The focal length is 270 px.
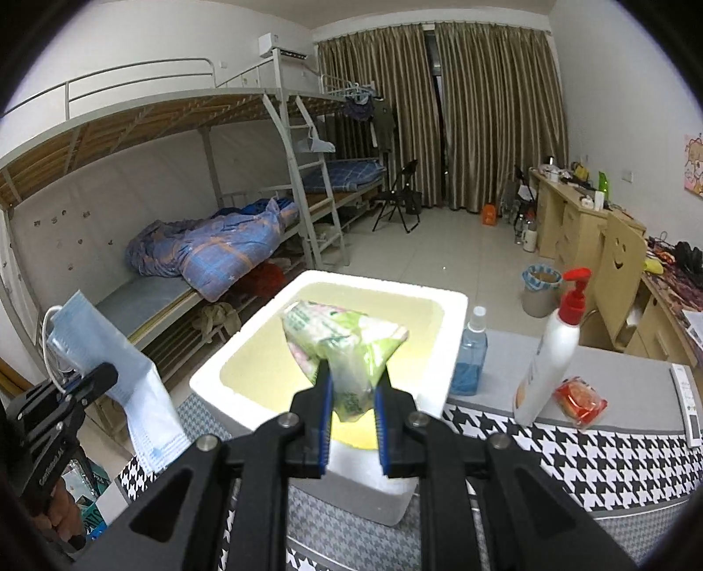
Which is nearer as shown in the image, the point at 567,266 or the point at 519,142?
the point at 567,266

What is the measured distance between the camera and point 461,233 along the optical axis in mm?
2636

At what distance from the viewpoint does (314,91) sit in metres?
3.02

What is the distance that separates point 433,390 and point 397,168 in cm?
375.0

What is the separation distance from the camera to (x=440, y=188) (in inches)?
131.17

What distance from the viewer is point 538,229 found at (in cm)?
211.9

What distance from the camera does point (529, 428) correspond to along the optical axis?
251 millimetres

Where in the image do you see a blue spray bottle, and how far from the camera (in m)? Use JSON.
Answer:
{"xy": [470, 356], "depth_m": 0.284}

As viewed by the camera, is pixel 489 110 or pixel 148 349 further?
pixel 489 110

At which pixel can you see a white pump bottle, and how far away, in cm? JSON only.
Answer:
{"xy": [553, 351], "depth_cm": 19.9}

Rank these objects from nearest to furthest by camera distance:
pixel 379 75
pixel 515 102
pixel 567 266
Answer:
pixel 567 266 < pixel 515 102 < pixel 379 75

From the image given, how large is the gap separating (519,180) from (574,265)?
1.64 m

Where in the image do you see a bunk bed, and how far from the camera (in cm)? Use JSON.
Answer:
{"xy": [219, 245], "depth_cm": 124.3}

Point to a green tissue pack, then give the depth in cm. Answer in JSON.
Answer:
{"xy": [346, 346], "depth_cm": 11.3}

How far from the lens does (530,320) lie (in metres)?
1.44

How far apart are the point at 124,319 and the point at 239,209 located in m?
1.37

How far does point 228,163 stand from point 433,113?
2.55 meters

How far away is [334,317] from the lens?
13.0 centimetres

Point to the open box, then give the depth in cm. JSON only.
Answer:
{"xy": [452, 333], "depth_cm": 18.7}

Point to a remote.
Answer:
(688, 408)

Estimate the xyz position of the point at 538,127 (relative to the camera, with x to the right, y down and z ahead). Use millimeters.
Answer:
(2293, -2118, 2203)

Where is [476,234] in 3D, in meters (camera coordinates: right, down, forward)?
(1.325, -0.691, 2.604)

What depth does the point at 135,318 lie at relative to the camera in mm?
1050
